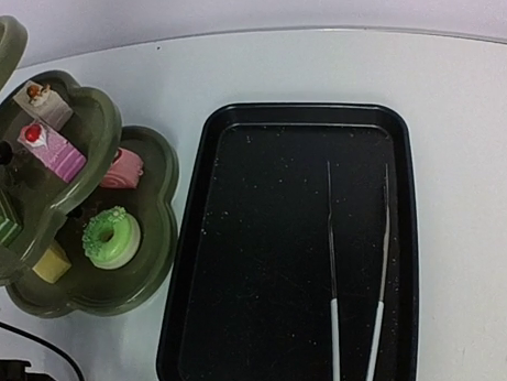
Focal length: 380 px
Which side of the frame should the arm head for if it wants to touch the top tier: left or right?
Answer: left
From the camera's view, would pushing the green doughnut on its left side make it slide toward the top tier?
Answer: no
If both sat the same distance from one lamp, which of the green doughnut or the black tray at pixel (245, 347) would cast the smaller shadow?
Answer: the green doughnut
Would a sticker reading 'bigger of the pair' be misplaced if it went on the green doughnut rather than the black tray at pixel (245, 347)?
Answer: yes
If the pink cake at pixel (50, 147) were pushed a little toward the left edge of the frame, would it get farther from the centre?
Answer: yes
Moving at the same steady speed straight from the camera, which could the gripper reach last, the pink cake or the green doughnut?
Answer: the green doughnut
